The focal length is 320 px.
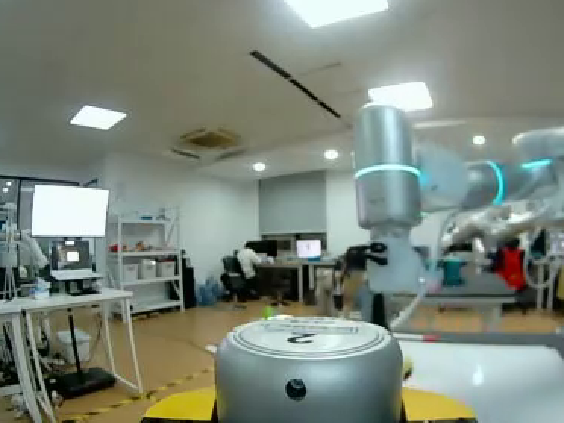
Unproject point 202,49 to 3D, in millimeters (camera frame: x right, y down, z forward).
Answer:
(-694, -1385, 2428)

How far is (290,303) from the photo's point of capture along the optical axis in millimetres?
5083

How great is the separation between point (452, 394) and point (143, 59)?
3034 mm

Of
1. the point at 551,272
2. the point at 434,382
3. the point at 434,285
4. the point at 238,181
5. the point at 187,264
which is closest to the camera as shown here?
the point at 434,382

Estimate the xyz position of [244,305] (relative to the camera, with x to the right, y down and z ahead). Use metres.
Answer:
(-0.630, 1.535, 5.122)

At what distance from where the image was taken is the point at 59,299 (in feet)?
5.219

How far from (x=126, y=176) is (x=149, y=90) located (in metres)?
2.183

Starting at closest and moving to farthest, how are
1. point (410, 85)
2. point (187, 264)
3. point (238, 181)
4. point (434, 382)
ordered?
point (434, 382) < point (410, 85) < point (187, 264) < point (238, 181)

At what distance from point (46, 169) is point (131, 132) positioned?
2037 millimetres

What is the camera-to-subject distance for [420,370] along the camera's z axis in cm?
52.7

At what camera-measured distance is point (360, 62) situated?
2.667 m

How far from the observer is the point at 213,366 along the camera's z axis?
2494mm

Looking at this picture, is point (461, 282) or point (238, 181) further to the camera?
point (238, 181)

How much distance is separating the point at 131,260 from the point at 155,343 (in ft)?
6.195

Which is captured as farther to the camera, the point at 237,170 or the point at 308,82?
the point at 237,170

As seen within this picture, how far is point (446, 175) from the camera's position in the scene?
0.468 m

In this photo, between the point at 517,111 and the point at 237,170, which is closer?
the point at 517,111

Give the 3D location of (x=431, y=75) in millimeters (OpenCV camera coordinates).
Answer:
(1399, -1379, 2695)

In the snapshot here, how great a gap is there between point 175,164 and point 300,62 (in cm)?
336.7

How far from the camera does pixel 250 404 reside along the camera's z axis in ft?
0.218

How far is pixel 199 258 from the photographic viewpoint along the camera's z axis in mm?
5419

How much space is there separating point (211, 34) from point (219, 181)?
149.38 inches

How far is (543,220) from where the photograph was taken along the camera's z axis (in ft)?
4.157
